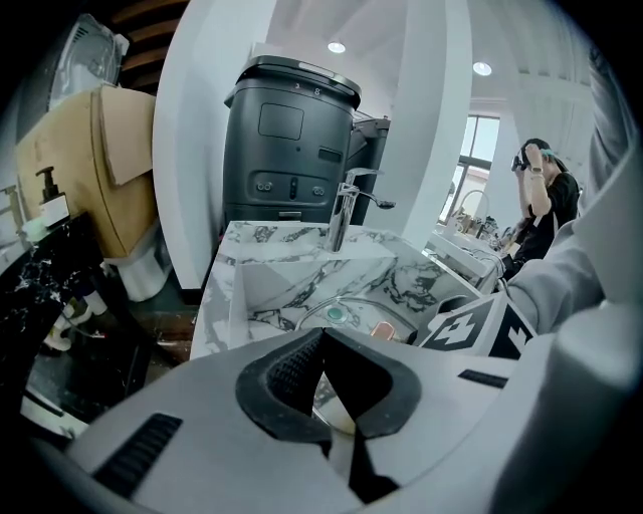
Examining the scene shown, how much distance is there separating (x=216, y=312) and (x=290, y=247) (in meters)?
0.23

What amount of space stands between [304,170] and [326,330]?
63.1 centimetres

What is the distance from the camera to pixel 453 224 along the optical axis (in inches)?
34.97

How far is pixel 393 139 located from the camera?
0.52 meters

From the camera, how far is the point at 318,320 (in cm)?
32.9

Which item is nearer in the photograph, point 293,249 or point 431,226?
point 293,249

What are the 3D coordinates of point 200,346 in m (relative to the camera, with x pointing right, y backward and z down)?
(-0.108, -0.103, 0.082)

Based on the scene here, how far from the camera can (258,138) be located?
45.2 cm

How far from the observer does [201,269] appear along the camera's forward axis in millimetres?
612

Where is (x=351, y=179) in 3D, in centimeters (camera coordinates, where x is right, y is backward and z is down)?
(6.1, -27.7, -15.1)

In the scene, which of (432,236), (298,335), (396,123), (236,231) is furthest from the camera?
(432,236)

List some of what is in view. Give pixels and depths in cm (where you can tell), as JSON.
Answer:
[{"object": "person", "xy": [543, 202]}, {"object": "chrome tap", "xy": [342, 216], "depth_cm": 30.5}, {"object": "cardboard box", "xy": [101, 162]}, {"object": "tall dark grey machine", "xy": [292, 142], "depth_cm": 49.9}]

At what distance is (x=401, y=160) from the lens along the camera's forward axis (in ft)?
1.64

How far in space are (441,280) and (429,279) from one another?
0.03 metres

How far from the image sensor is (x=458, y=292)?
25.3 centimetres

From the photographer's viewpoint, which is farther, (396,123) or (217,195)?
(217,195)

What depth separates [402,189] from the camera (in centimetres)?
51.4

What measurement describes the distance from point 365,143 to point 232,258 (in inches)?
40.67
